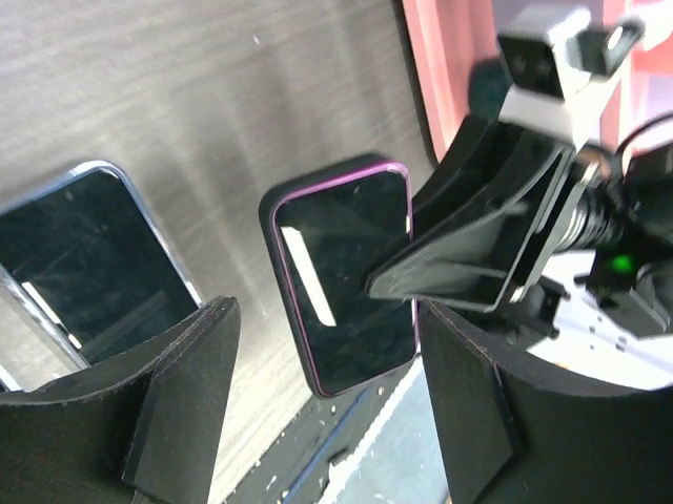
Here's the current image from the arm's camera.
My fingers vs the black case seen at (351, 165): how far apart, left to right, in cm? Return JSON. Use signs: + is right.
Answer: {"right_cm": 1.1}
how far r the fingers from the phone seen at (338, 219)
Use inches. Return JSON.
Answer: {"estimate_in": 2.3}
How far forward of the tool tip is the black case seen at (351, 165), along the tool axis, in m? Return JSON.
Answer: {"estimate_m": 0.074}
